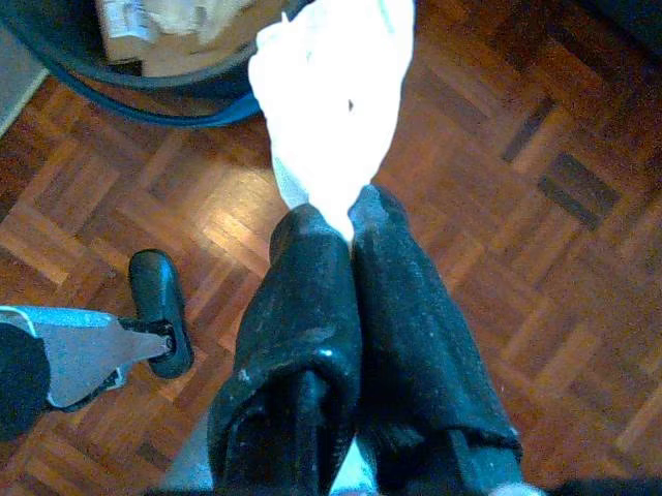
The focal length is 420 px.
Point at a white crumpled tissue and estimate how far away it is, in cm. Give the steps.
Pixel: (332, 94)
Endpoints: (253, 93), (395, 125)
Size in the image = √((395 - 253)² + (125 - 93)²) = 146 px
Actual size ≈ 3.3 cm
Depth = focal length · actual size / size in the image = 420 · 3.3 / 146 = 9.5 cm
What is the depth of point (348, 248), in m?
0.071
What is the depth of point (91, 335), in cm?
38.0
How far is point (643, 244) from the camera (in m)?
0.638
